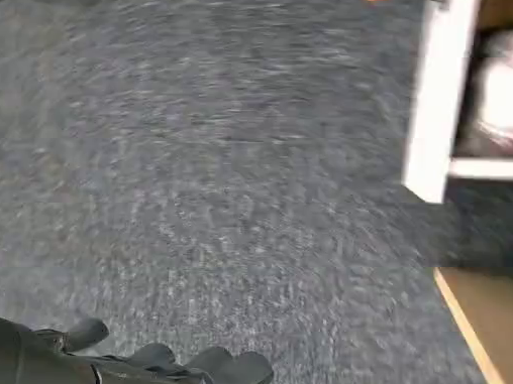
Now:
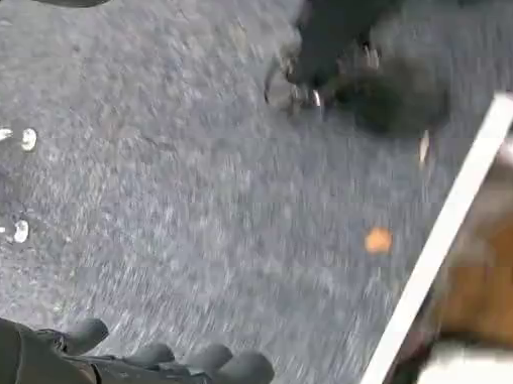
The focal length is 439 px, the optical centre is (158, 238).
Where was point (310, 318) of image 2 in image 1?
[335, 101]
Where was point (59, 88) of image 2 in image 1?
out of view
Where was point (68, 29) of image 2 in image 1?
out of view
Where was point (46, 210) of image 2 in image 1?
[2, 131]
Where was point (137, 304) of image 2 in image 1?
[147, 177]
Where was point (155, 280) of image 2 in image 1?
[156, 144]
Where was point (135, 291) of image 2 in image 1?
[140, 165]
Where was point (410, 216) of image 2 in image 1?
out of view
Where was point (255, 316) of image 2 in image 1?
[278, 127]
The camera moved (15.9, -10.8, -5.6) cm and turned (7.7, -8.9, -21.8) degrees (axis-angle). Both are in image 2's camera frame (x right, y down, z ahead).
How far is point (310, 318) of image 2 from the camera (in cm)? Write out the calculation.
Same point in image 1: (335, 101)
Lens distortion: small
Without the rotation = (335, 101) rotated by (-7.7, 8.9, 21.8) degrees = (444, 246)
Disparity in x = 444 − 310 = 134 px
Pixels from centre = 444 − 158 = 286 px
Depth = (focal length × move right − pixels from centre × move ahead) ÷ disparity = (439 × 15.9 − 286 × (-5.6)) ÷ 134 = (6980.1 − (-1601.6)) ÷ 134 = 8581.7 ÷ 134 = 64.0 cm
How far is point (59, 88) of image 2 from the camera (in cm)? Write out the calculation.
Same point in image 1: out of view, so can't triangulate
Estimated depth ≈ 100.5 cm
